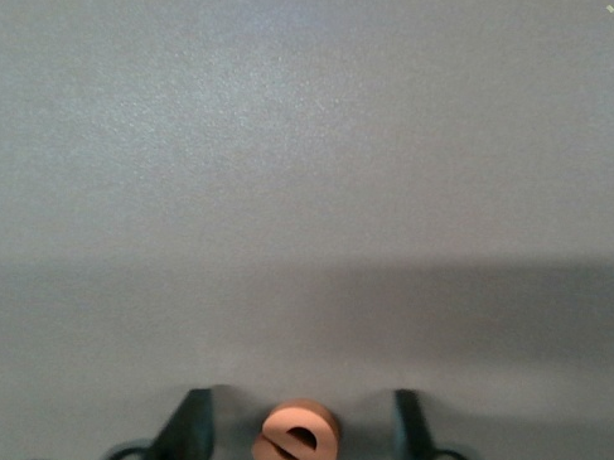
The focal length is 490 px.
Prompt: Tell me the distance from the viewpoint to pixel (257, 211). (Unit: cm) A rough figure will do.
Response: 15

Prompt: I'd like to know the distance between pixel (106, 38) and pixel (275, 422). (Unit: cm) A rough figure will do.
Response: 13

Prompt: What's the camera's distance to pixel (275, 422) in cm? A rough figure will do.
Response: 15

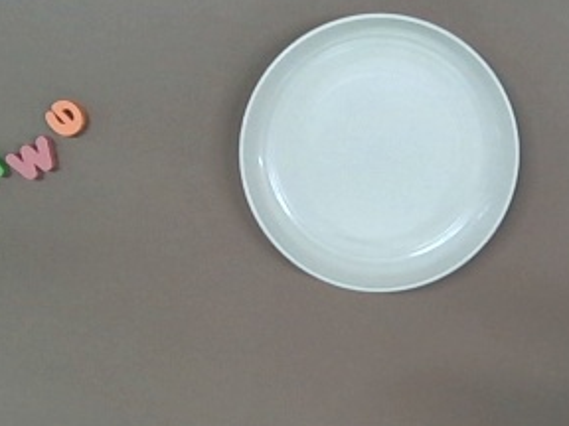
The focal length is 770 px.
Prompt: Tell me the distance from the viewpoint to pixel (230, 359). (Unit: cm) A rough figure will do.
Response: 61

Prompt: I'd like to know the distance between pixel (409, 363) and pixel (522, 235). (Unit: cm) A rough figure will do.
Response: 13

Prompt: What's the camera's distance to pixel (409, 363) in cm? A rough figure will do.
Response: 60

